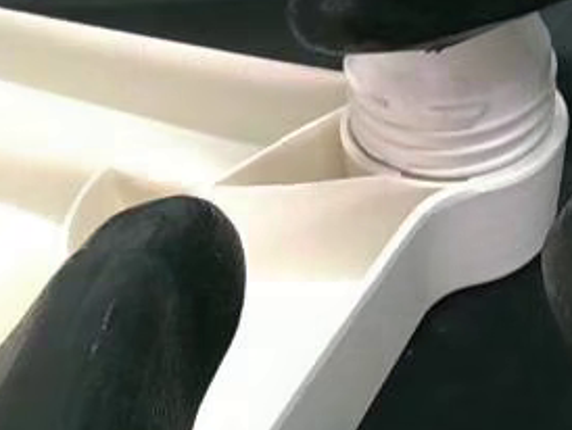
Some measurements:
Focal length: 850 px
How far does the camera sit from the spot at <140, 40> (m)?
Approx. 0.263 m
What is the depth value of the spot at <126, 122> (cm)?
Approx. 26.1 cm
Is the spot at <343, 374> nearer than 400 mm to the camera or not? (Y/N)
Y
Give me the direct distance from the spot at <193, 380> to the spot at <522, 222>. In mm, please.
Approx. 140 mm
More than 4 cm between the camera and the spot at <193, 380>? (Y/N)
Y
